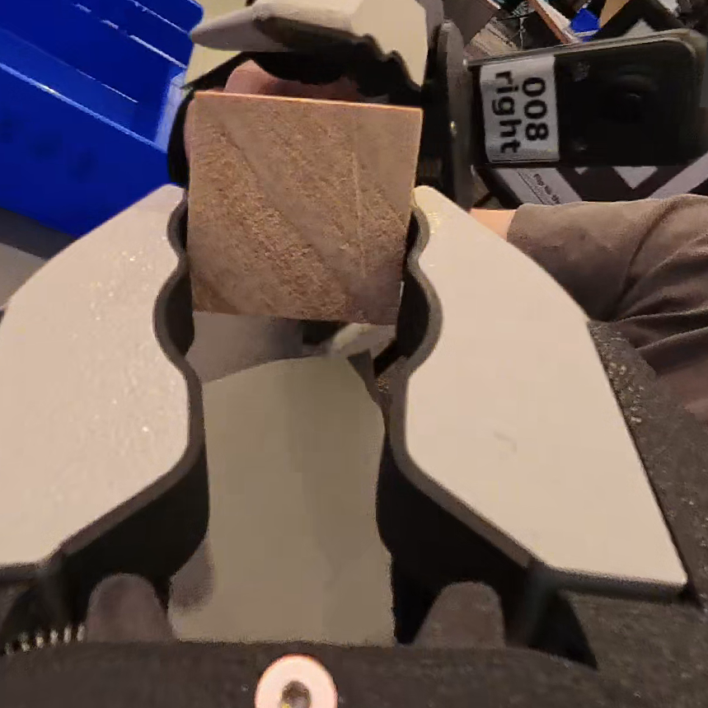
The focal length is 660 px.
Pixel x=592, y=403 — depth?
about 3.4 in
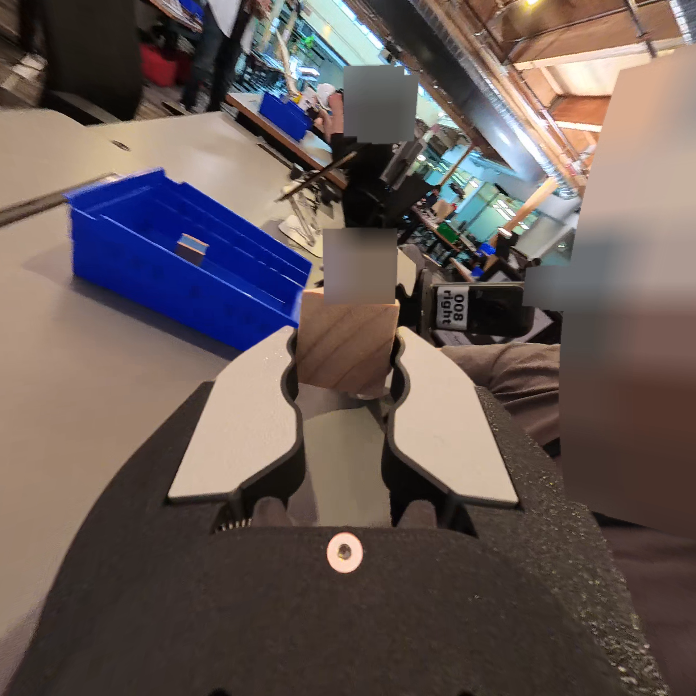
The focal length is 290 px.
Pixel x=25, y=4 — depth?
about 74.3 in
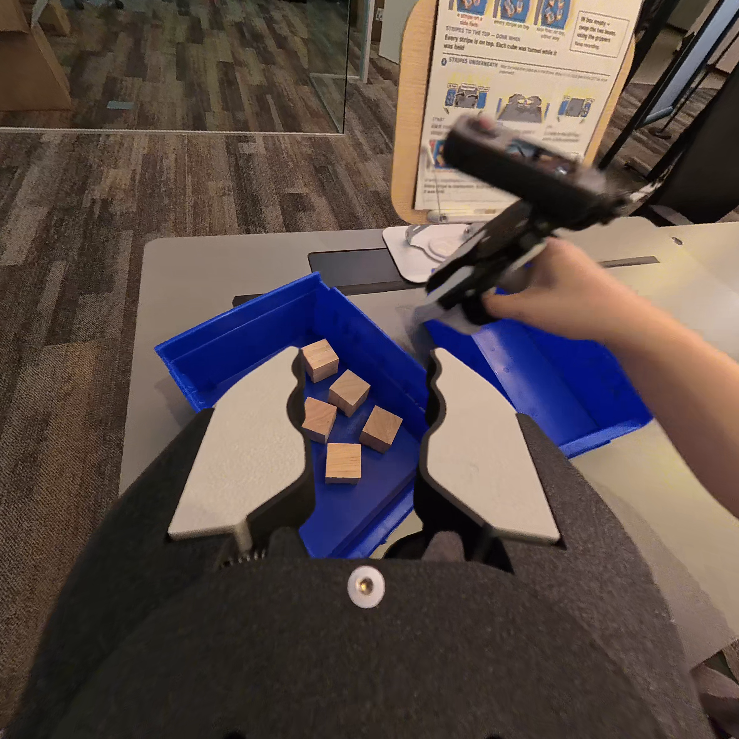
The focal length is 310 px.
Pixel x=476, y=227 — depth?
about 25.1 in
